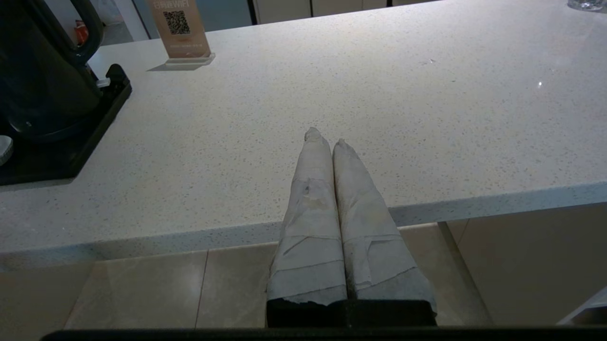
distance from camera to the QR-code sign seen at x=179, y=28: 58.2 centimetres
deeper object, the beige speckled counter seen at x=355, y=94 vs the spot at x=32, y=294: the spot at x=32, y=294
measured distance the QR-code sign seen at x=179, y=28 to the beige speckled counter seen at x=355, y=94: 37.7 centimetres
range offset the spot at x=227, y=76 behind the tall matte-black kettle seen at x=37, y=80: 13.9 centimetres
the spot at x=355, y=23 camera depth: 62.8 centimetres
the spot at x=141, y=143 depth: 44.0 centimetres
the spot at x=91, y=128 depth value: 46.0 centimetres
